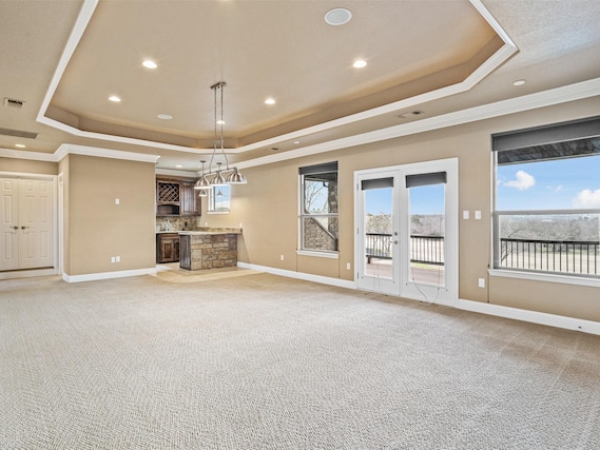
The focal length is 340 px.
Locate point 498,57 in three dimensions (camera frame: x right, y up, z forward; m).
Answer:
(1.75, 1.48, 3.09)

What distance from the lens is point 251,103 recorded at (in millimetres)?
5174

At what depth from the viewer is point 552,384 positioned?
8.59 ft

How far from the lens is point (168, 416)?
2131 mm

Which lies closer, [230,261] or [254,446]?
[254,446]

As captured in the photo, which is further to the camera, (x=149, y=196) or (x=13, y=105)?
(x=149, y=196)

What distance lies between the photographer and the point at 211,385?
2540 mm

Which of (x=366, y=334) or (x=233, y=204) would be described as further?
(x=233, y=204)

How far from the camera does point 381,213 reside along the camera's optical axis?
574 centimetres

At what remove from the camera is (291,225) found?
726 centimetres

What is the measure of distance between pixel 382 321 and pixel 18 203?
774 centimetres

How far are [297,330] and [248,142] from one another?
4529mm

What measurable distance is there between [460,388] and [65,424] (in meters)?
2.62

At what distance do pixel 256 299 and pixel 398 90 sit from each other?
3.54 m

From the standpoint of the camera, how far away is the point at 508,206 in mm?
4423

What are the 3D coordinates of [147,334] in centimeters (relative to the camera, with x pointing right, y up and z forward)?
(-162, -116, 361)

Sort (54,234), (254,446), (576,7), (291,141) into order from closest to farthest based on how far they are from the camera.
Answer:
(254,446) → (576,7) → (291,141) → (54,234)

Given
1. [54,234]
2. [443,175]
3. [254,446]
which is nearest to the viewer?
[254,446]

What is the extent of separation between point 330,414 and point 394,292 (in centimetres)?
358

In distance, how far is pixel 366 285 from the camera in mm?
5880

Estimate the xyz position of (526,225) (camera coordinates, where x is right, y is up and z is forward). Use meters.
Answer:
(2.79, 0.00, 4.32)

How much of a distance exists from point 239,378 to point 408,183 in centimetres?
387

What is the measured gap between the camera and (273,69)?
3944mm
